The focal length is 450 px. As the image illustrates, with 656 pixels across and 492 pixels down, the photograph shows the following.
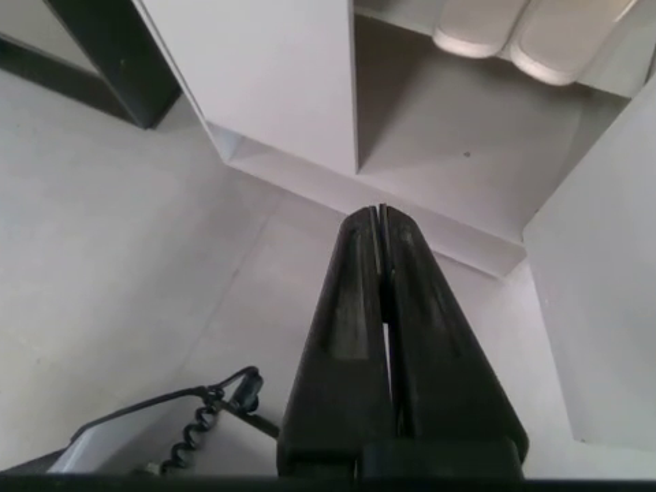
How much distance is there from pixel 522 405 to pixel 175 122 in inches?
32.17

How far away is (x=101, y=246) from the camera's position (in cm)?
84.6

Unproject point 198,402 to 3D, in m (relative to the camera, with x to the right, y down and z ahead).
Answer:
(-0.159, 0.194, 0.560)

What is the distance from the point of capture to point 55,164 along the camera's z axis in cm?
92.4

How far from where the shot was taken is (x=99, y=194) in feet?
2.903

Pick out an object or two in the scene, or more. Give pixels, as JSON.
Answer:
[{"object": "coiled cable", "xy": [207, 409]}, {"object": "cream slippers", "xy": [533, 28]}]

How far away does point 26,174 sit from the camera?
928 millimetres

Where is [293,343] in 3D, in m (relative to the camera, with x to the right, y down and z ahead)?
(-0.056, 0.160, 0.735)

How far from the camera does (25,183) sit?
3.019 feet

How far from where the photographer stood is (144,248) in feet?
2.727

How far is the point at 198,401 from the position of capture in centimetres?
56.2

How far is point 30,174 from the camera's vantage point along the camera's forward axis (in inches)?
36.45
